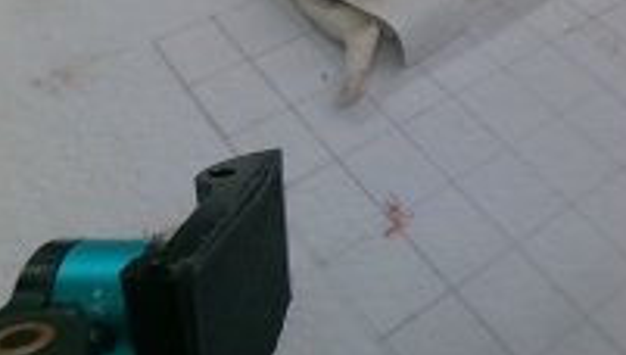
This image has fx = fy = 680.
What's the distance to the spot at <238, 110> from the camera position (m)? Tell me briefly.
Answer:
Looks like 0.194 m.
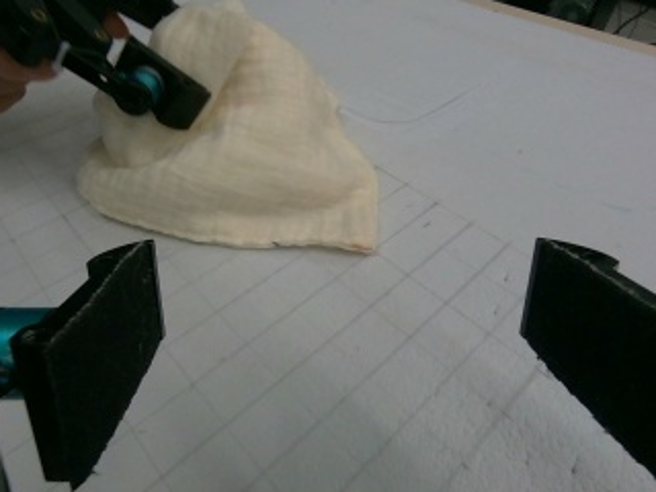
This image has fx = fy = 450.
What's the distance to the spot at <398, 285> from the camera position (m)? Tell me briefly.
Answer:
Looks like 0.187 m.
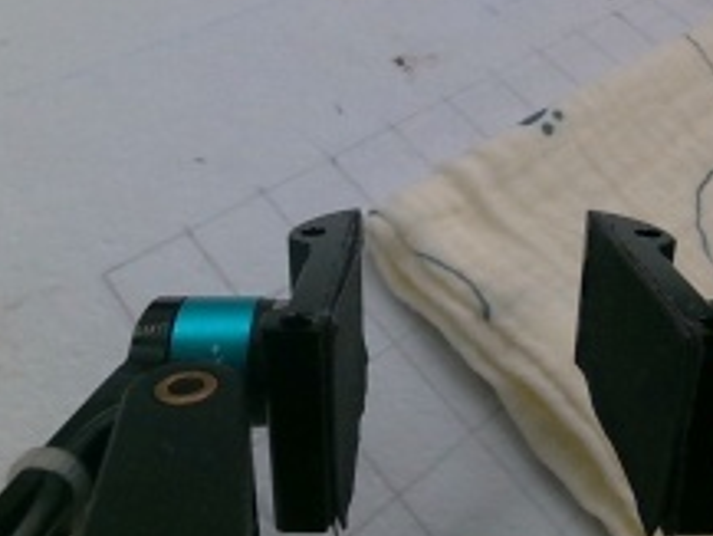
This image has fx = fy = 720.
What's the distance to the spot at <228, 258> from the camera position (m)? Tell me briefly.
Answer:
Looks like 0.156 m.
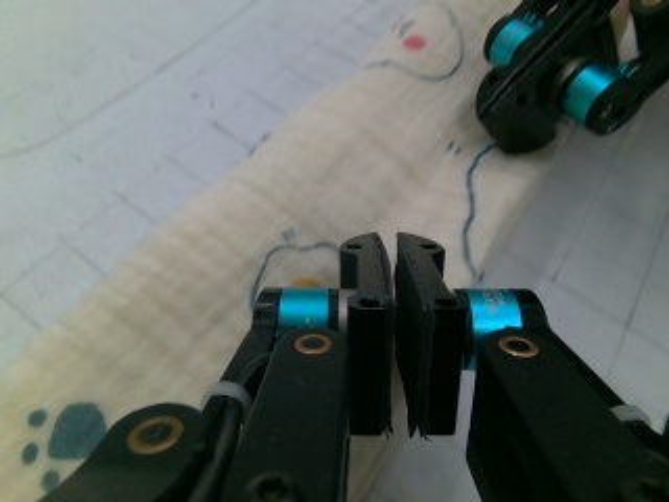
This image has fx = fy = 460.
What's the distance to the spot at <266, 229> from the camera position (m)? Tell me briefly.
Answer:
Looks like 0.099 m.
